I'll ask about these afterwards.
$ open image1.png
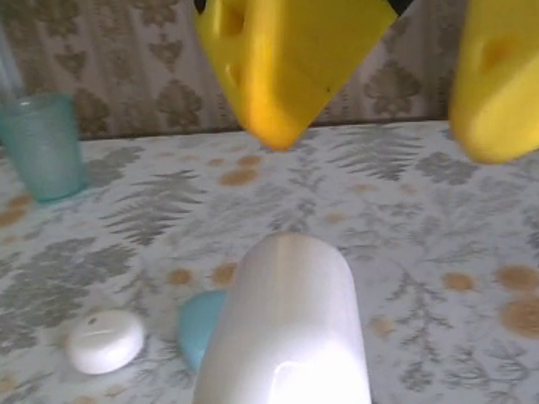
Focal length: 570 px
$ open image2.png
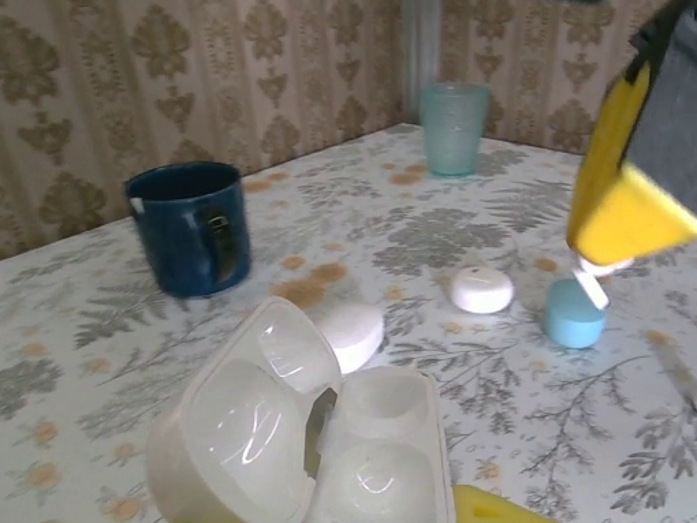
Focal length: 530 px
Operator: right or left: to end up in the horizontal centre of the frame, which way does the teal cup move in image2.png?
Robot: left
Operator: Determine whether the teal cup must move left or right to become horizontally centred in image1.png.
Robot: right
